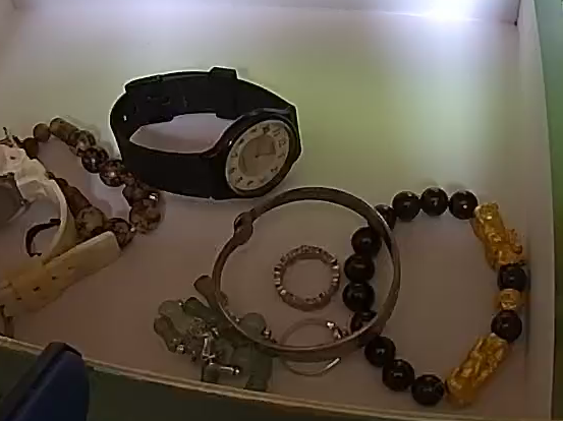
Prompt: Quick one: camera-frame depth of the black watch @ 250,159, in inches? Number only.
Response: 8.3

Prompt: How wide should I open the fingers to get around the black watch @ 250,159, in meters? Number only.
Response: 0.064

